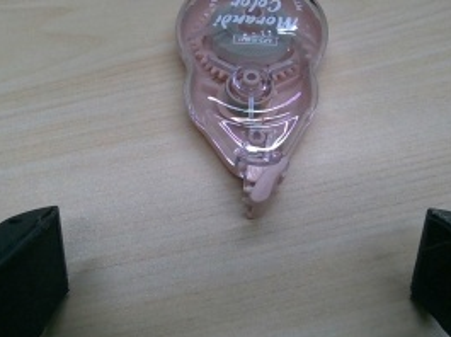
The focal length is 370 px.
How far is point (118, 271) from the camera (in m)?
0.101
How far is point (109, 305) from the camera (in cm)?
9.7
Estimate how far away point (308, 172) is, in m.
0.114
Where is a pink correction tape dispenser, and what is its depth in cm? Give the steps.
Pixel: (252, 41)
Edge pixels: (188, 108), (313, 108)
Size in pixels = 313 - 188 = 125 px
Actual size: about 3.9 cm
Distance = focal length * actual size / size in pixels = 370 * 3.9 / 125 = 11.5 cm
